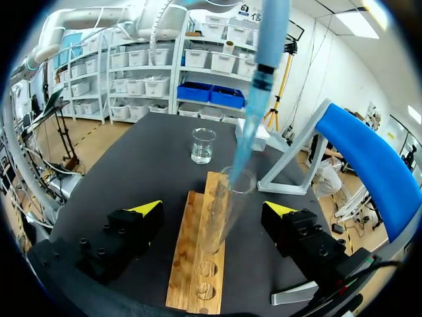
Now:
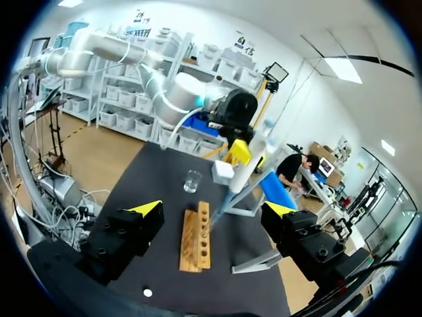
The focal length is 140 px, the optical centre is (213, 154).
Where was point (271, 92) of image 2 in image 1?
[291, 53]
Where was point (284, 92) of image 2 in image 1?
[304, 55]
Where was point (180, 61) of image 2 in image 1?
[184, 36]
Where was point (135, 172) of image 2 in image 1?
[123, 146]
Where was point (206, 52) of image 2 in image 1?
[210, 23]
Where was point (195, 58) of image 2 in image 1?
[199, 31]
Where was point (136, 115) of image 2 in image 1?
[149, 102]
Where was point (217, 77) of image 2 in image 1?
[228, 43]
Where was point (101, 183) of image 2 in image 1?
hidden
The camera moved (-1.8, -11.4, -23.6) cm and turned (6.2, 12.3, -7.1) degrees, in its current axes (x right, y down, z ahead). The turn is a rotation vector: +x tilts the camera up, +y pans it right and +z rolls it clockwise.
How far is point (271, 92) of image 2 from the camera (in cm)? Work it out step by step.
Match in image 1: (291, 53)
Lens distortion: too large to triangulate
Depth ≈ 183.2 cm
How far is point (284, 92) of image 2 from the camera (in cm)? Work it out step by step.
Match in image 1: (304, 55)
Lens distortion: too large to triangulate
Depth ≈ 223.5 cm
